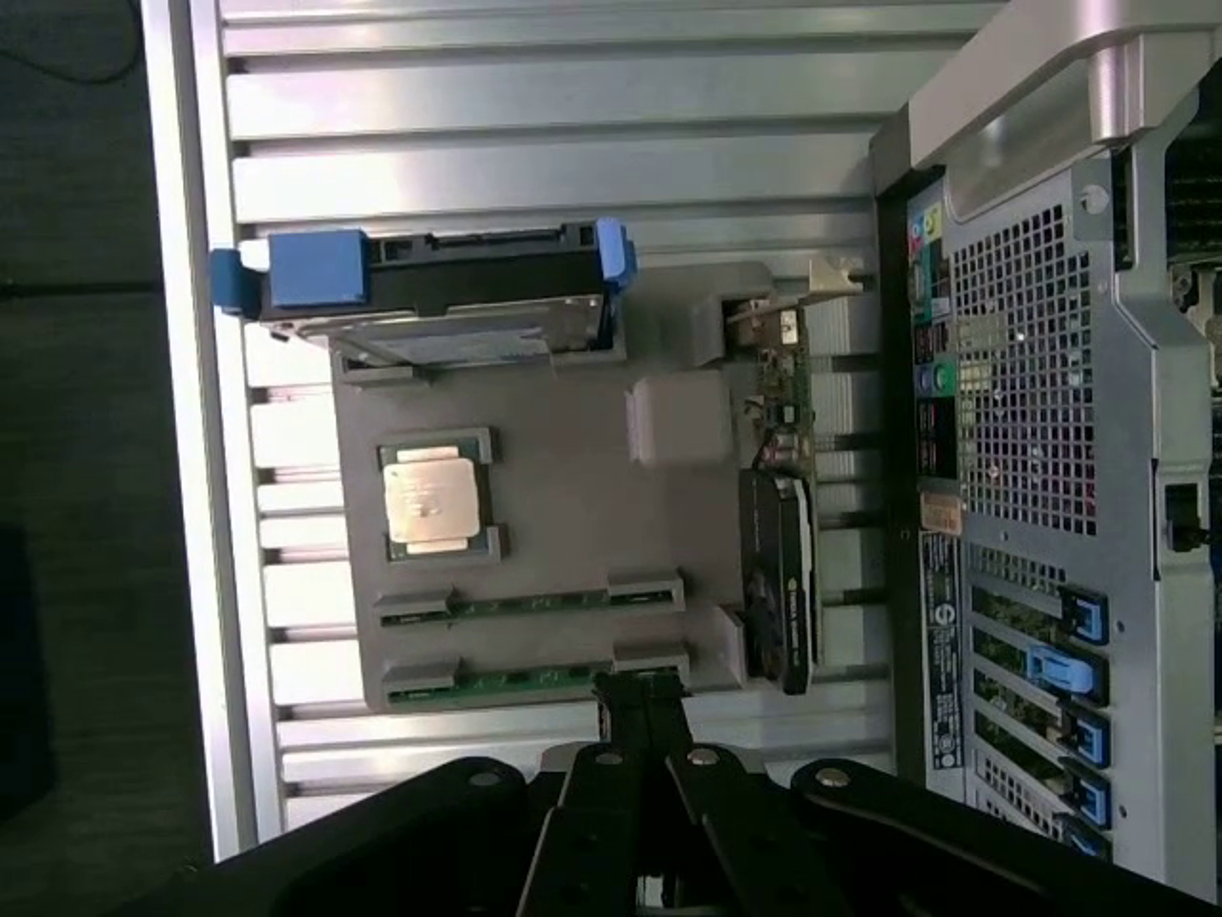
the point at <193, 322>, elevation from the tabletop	0 inches
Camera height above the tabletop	15 inches
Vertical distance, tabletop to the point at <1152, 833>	6 inches
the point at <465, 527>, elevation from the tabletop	1 inch
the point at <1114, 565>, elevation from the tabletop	6 inches
